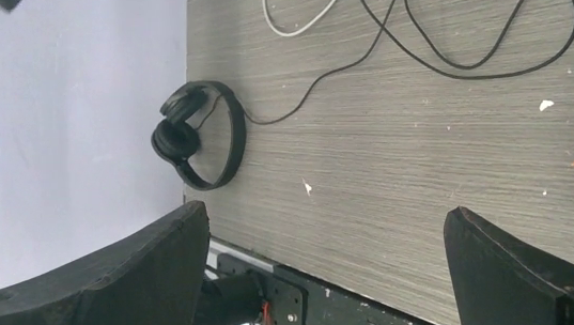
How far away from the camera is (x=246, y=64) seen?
62.9 cm

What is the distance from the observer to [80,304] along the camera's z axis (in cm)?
7.9

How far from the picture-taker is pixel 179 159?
0.711 meters

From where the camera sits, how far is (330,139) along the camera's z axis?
49.8cm

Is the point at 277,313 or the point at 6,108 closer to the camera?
the point at 277,313

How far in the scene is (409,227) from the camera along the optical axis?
0.415 metres

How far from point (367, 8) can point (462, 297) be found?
373 mm

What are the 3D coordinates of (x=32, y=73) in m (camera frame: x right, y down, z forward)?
(-0.374, -0.132, 0.723)

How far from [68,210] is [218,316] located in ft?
1.197

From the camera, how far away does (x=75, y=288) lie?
0.085 metres

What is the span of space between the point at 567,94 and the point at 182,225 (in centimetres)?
28.7

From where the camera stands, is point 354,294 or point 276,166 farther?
point 276,166

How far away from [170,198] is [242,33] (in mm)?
369

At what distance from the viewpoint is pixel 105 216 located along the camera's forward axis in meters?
0.804

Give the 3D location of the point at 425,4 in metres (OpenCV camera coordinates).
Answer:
(0.122, -0.138, 0.392)

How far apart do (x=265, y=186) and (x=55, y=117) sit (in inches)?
14.64

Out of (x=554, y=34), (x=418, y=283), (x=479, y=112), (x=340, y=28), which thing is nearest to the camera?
(x=554, y=34)

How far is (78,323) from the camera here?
7.7cm

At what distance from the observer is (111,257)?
10.3cm

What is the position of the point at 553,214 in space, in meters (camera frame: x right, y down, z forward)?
(0.190, 0.037, 0.311)

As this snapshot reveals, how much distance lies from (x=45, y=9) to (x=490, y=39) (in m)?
0.656

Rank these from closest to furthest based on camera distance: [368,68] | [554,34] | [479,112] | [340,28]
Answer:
[554,34] → [479,112] → [368,68] → [340,28]
